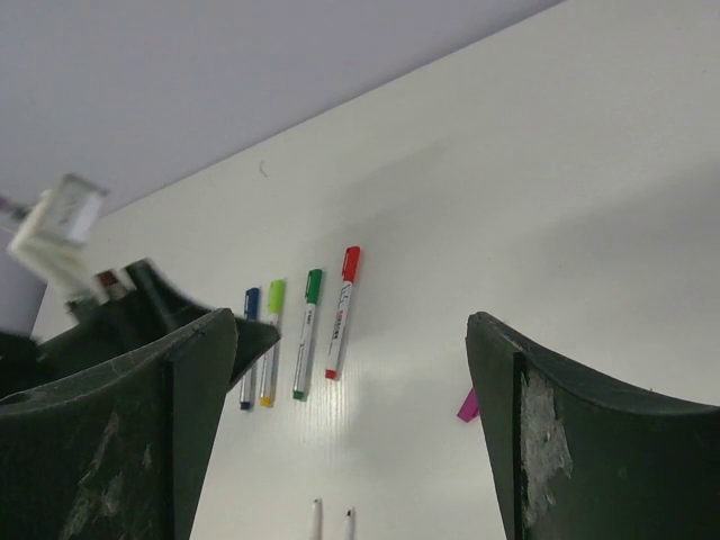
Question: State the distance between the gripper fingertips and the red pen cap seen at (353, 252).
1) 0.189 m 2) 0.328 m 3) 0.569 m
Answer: 2) 0.328 m

